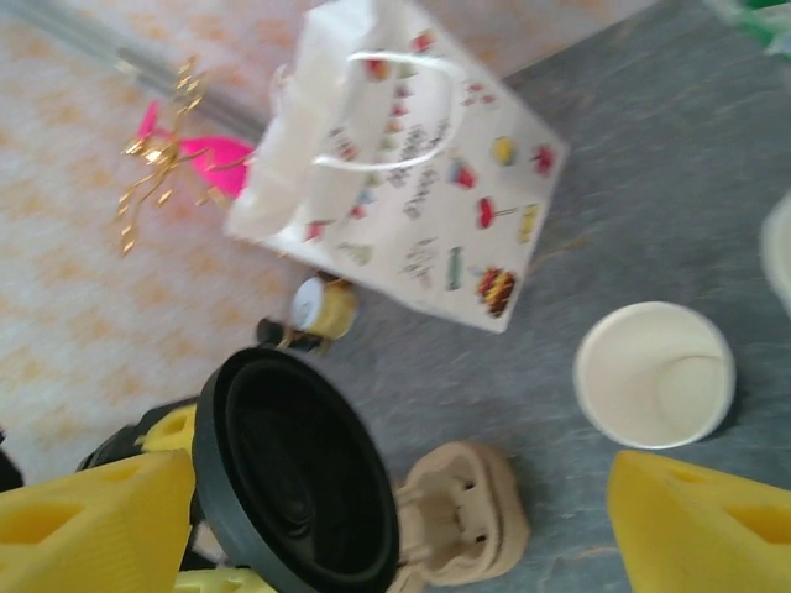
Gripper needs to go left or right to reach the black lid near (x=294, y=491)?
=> left
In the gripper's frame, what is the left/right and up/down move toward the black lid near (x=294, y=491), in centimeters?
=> left by 3.6, then down by 6.0
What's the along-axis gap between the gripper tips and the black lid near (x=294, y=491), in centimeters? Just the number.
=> 4.9
